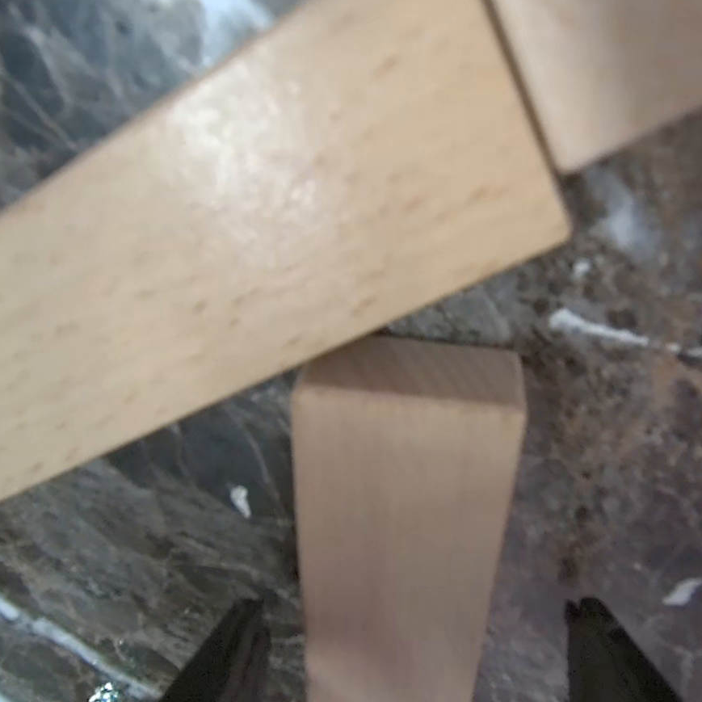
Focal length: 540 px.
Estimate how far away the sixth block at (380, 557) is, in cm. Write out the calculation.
True size ≈ 2.9 cm
Opposite edges: (297, 547), (496, 572)
Size in the image = √((496 − 297)² + (572 − 547)²) = 201 px
Depth = focal length × true size / size in the image = 540 × 2.9 / 201 = 7.8 cm
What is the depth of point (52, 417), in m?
0.071
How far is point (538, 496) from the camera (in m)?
0.090
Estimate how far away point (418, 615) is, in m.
0.083
